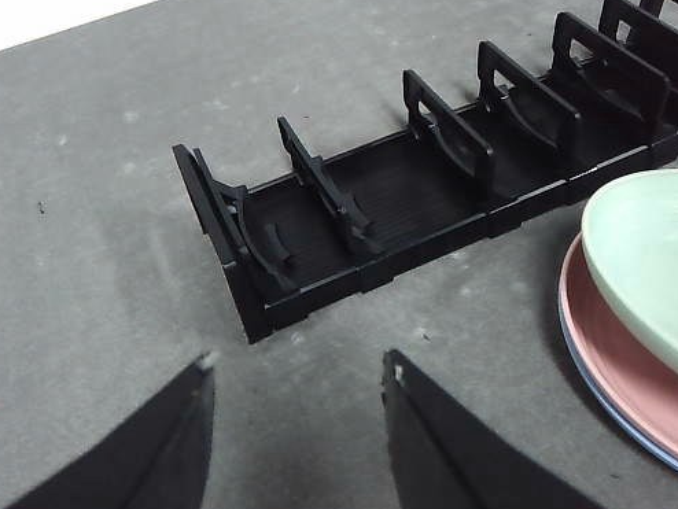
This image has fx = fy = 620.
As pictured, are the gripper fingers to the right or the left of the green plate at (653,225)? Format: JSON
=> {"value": "left"}
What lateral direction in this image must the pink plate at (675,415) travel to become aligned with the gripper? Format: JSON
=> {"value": "left"}
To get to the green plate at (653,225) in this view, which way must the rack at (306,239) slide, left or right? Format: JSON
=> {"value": "right"}
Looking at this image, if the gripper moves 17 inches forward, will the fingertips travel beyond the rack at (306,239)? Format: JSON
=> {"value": true}
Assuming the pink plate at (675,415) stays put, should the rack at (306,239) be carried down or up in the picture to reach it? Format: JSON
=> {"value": "down"}
